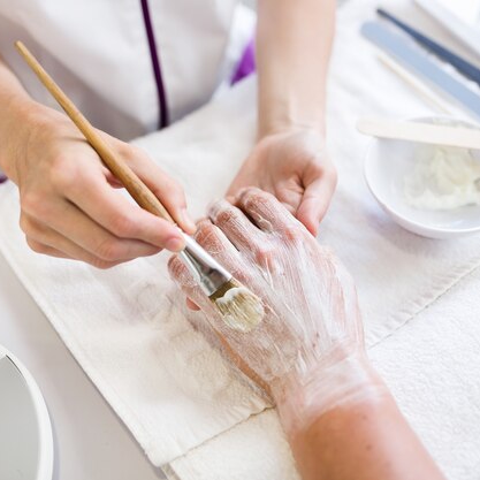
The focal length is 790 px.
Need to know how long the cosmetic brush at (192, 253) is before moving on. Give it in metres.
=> 0.196 metres.
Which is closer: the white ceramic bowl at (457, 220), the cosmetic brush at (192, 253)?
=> The cosmetic brush.
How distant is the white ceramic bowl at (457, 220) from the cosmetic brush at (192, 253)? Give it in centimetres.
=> 19.4 centimetres.
